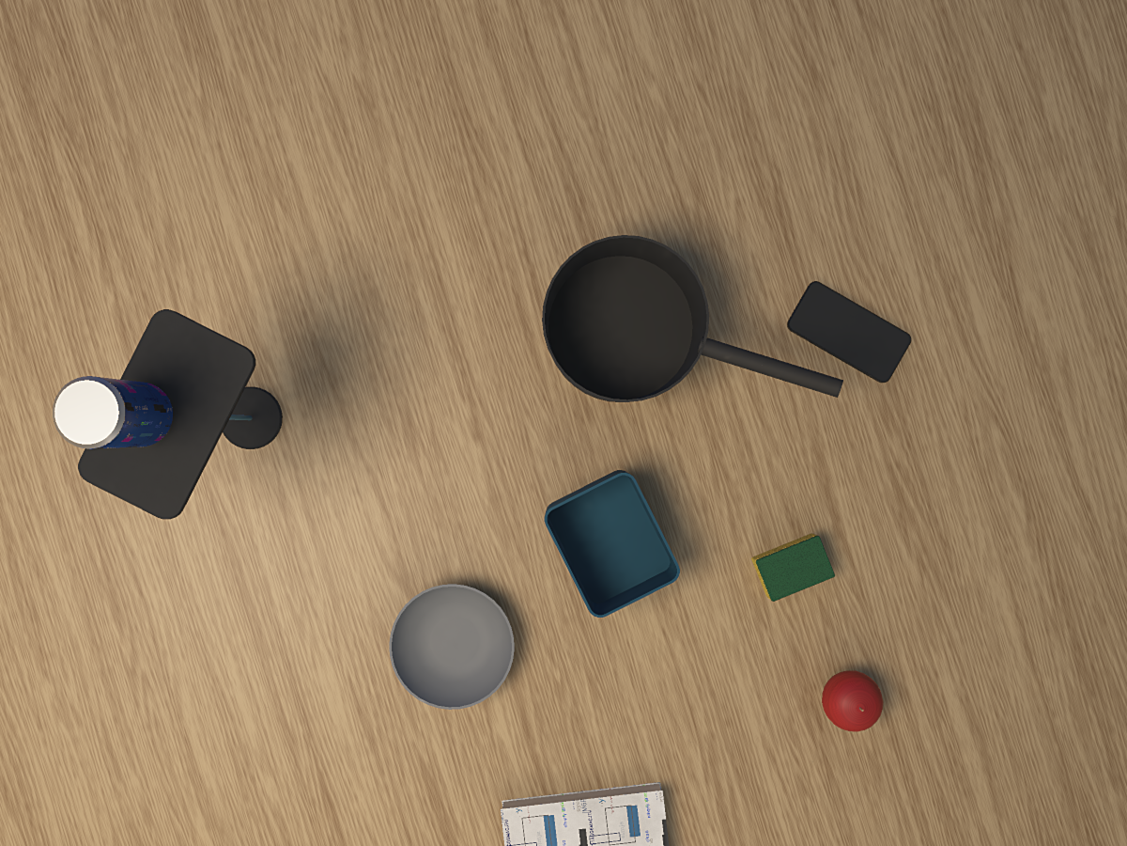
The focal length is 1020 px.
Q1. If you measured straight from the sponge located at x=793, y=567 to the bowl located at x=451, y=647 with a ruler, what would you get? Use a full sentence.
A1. A straight line from the sponge located at x=793, y=567 to the bowl located at x=451, y=647 would be 0.45 metres long.

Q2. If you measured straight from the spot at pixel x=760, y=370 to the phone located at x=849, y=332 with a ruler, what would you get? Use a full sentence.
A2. A straight line from the spot at pixel x=760, y=370 to the phone located at x=849, y=332 would be 0.19 metres long.

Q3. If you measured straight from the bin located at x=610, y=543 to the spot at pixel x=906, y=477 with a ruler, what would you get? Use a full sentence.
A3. A straight line from the bin located at x=610, y=543 to the spot at pixel x=906, y=477 would be 0.40 metres long.

